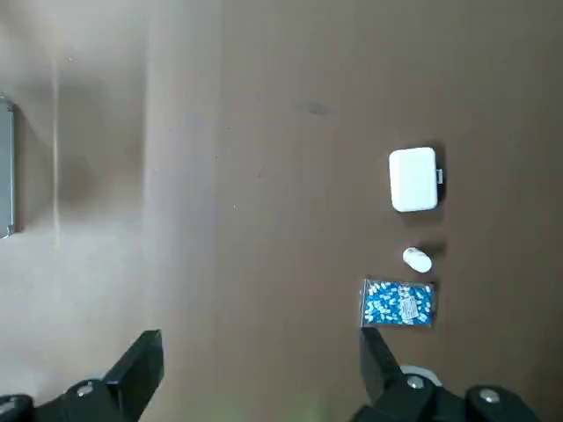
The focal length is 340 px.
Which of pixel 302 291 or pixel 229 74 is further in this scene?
pixel 302 291

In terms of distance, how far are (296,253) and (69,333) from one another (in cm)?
47.3

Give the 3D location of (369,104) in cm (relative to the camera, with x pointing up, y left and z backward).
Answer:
(19.2, -15.3, -60.2)

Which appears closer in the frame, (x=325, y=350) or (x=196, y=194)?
(x=196, y=194)

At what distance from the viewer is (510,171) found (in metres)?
0.617

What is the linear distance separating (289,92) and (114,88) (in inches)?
12.21

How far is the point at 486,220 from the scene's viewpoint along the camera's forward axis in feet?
2.066

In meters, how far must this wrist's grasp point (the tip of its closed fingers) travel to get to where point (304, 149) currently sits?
0.490

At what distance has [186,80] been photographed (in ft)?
1.959

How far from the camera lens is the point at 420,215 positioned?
0.629 meters

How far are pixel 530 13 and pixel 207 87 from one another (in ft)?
1.877

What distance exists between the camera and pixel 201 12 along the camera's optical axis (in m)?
0.582

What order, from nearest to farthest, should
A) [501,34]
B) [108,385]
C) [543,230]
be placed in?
[108,385] < [501,34] < [543,230]

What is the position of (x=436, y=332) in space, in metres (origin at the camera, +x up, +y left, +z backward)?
(-0.235, -0.300, -0.660)

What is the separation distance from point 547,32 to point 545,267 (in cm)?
42.1

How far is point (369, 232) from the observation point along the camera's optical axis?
2.078ft

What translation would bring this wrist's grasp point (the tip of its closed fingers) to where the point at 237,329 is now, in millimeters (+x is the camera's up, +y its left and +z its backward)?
(-172, 80, -504)

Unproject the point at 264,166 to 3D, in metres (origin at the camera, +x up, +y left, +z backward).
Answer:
(0.083, 0.033, -0.617)

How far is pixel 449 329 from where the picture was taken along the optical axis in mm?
659

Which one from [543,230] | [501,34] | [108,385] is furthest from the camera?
[543,230]

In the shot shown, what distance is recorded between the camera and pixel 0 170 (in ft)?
1.922

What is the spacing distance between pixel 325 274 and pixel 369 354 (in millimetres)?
531

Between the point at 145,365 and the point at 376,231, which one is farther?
the point at 376,231

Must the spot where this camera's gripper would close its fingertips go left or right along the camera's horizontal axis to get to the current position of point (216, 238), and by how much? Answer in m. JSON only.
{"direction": "left", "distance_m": 0.114}

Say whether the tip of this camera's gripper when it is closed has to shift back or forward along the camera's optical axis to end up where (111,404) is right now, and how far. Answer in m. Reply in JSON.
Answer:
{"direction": "back", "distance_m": 0.069}

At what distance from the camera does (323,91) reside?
1.967 feet

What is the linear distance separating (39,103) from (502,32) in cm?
82.5
